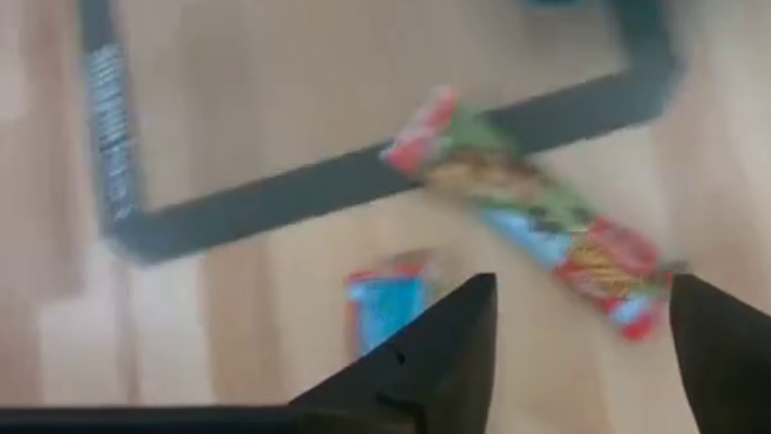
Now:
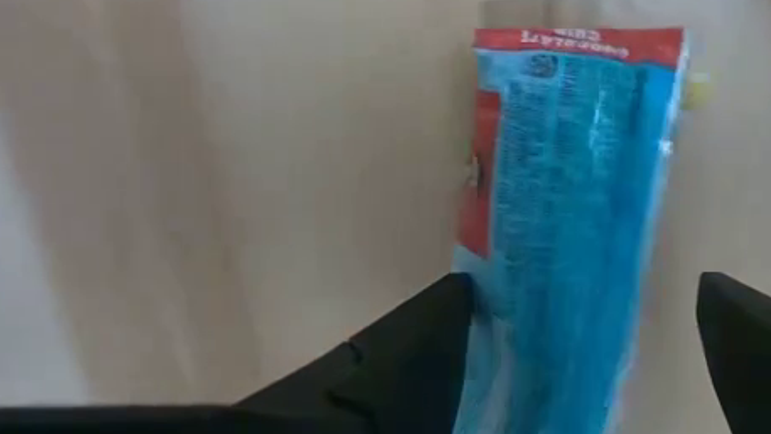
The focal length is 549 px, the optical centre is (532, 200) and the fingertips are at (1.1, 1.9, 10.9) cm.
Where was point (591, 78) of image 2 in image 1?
[393, 285]
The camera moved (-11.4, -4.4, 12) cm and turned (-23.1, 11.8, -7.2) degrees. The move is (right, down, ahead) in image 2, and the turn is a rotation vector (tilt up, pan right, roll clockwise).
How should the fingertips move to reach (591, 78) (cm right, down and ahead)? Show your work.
In image 1: (393, 285)
Lens distortion: small
Corrected for the turn = (393, 285) rotated by (23.1, -11.8, 7.2) degrees = (261, 29)
Shift in x = 261 - 591 = -330 px
Pixels from centre = 261 - 532 = -271 px
Depth = (focal length · move right - pixels from centre · move ahead) / shift = (549 · (-11.4) - (-271) · 12) / (-330) = (-6258.6 - (-3252)) / (-330) = -3006.6 / (-330) = 9.1 cm
Right of the camera = (x - centre x) · depth / focal length = (591 - 532) · 9.1 / 549 = 1.0 cm
Down from the camera = (y - centre y) · depth / focal length = (78 - 200) · 9.1 / 549 = -2.0 cm
From the fingertips = (right, down, depth) - fingertips = (1.0, -2.0, 9.1) - (1.1, 1.9, 10.9) = (-0.1, -3.9, -1.8) cm
Between the fingers? no
